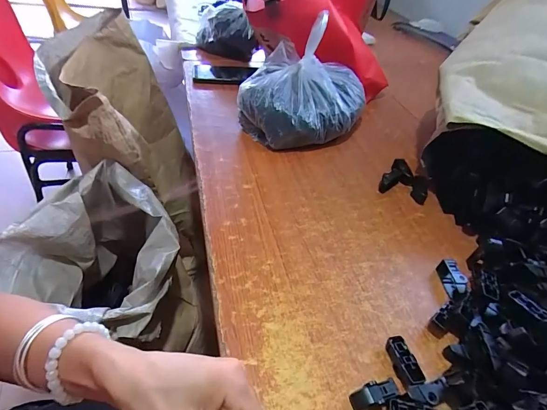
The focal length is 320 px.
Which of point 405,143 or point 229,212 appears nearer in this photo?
point 229,212

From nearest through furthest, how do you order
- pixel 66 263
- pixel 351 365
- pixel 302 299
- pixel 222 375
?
1. pixel 222 375
2. pixel 351 365
3. pixel 302 299
4. pixel 66 263

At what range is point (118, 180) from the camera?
0.635 m

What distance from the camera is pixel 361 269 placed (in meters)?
0.406

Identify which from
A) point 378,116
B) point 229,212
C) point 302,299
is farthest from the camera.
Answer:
point 378,116

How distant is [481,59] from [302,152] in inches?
12.95

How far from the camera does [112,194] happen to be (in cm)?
66.0

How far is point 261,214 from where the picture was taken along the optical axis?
1.491ft

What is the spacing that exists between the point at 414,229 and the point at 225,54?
0.661 meters

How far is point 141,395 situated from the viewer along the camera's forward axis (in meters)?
0.192

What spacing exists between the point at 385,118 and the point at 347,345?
503mm

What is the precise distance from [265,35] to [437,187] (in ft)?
1.425

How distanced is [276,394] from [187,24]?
1.024 metres

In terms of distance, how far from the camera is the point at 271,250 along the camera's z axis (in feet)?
1.346

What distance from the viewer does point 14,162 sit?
1.394 metres

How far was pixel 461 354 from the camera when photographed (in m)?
0.326

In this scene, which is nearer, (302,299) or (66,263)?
(302,299)

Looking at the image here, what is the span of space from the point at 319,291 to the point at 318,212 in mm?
136

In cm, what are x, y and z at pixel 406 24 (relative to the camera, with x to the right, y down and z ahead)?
(47.2, -63.9, 112.6)

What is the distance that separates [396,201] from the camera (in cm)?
50.9

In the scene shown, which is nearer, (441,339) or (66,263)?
(441,339)

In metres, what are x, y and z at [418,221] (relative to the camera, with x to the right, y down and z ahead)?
(0.219, 0.025, 0.480)

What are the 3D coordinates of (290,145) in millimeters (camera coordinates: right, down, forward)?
(31, -106, 567)
